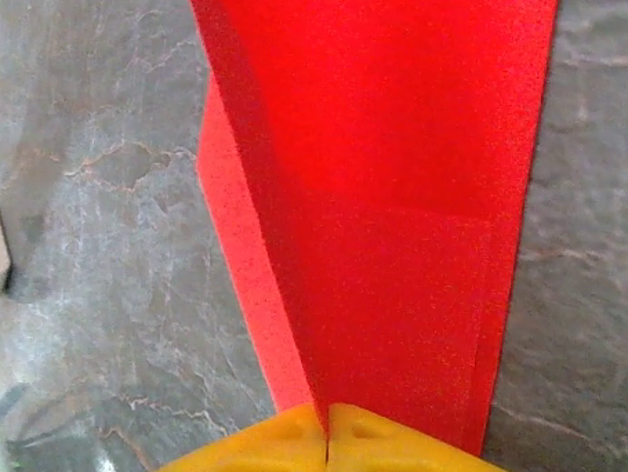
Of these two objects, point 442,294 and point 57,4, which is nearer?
point 442,294

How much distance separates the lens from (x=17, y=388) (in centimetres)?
29.9

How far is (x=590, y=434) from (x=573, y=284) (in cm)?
2.2

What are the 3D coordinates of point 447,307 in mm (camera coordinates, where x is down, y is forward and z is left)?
(12, 94, -23)

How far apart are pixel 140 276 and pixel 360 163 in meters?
0.11

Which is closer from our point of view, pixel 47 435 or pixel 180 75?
pixel 180 75

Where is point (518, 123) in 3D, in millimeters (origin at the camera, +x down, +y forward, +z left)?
(-18, 86, -33)

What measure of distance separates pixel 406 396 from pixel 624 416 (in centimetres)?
3.6

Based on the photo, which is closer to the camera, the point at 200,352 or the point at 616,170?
the point at 616,170

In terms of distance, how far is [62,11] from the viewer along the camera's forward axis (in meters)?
0.25

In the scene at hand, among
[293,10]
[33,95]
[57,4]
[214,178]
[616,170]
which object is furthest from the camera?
[33,95]

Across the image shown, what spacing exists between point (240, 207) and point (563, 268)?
0.284 feet

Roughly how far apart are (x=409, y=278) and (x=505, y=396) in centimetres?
2.6

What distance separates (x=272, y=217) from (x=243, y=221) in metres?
0.03

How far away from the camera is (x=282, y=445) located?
2.96 inches

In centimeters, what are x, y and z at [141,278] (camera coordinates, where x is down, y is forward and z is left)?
(1.4, 18.8, 5.9)

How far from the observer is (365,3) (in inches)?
4.10

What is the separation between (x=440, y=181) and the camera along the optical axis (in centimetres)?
9.5

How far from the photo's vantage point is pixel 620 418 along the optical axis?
0.07 meters

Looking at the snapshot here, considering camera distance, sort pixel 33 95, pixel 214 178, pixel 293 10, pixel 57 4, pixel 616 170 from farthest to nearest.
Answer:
pixel 33 95, pixel 57 4, pixel 214 178, pixel 293 10, pixel 616 170

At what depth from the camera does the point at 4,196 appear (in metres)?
0.32

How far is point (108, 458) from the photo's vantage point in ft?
0.68

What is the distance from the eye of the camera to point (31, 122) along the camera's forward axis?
0.28m
